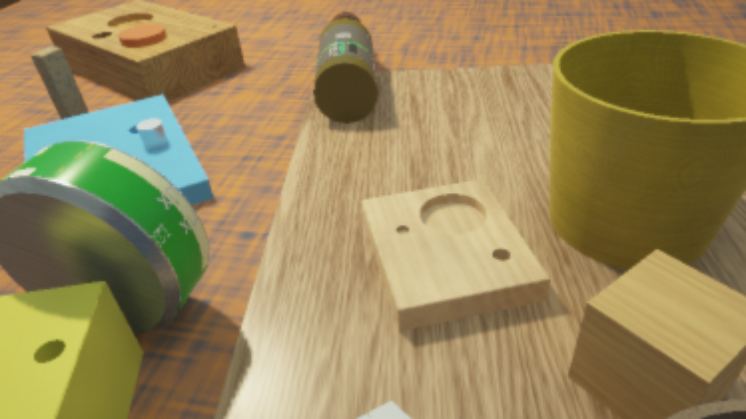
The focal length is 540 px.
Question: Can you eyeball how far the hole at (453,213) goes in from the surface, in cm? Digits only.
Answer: 0.6

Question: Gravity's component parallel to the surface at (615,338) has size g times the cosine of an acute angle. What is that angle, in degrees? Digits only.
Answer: 0

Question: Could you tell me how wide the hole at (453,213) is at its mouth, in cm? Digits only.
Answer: 3.5

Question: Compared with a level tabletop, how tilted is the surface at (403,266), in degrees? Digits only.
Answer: 0

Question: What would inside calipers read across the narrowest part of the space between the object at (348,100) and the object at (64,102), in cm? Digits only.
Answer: 18.2

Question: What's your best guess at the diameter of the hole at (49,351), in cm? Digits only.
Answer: 1.0

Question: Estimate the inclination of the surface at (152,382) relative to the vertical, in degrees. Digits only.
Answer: 90

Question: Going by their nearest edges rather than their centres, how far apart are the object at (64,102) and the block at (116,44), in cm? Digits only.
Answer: 3.9

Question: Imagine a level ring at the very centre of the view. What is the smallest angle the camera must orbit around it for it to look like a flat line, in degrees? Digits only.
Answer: 37

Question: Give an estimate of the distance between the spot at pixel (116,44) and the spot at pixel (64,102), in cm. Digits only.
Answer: 7.2

